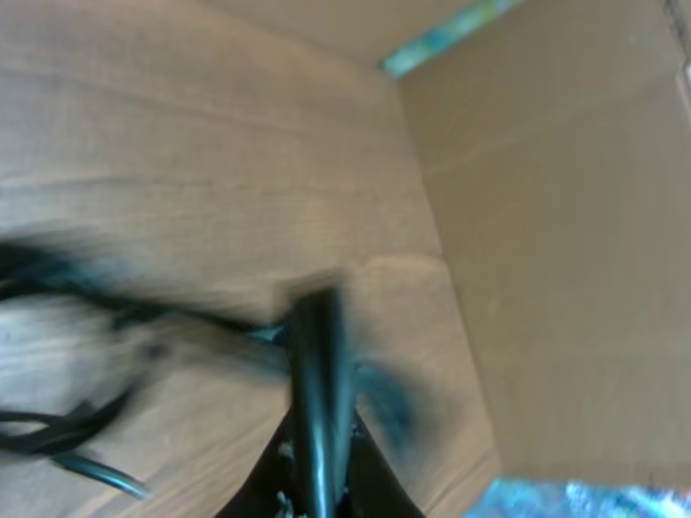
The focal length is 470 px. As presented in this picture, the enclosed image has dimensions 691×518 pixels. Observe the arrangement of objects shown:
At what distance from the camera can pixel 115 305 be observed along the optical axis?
0.425m

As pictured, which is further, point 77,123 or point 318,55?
point 318,55

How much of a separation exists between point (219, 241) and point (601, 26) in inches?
26.20

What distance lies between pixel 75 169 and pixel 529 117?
2.292ft

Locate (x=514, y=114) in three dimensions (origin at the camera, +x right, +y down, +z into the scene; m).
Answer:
(0.294, -0.252, 0.822)

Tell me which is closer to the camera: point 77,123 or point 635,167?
point 77,123

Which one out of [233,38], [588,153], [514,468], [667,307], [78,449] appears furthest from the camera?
[514,468]

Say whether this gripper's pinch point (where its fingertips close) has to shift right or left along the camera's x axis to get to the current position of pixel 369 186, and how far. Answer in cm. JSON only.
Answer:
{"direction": "right", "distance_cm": 4.3}

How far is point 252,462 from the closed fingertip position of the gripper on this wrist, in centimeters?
44.5

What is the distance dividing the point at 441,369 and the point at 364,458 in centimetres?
76.9

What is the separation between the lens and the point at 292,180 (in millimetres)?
651

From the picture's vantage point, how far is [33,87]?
16.52 inches

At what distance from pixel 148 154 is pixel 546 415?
0.749 m

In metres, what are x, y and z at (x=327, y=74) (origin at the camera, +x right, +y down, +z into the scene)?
(-0.031, -0.309, 0.780)

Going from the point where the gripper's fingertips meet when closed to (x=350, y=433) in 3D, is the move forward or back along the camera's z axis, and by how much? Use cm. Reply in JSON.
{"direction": "back", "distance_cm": 1.8}

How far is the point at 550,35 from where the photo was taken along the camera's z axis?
777mm

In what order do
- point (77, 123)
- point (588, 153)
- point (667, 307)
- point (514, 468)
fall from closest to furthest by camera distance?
1. point (77, 123)
2. point (667, 307)
3. point (588, 153)
4. point (514, 468)

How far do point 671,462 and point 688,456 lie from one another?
2.5 centimetres

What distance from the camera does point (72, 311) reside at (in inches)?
15.61

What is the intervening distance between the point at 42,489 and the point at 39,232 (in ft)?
0.682

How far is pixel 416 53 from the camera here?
0.920m

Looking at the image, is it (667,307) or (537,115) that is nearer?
(667,307)

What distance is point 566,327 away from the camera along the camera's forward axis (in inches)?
31.07

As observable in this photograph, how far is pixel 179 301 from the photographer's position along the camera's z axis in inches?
18.72

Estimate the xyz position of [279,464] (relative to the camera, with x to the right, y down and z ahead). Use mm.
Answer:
(-10, 30, 68)

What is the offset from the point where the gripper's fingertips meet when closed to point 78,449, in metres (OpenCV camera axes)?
(-0.215, 0.123, 0.278)

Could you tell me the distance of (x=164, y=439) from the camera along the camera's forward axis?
0.427 metres
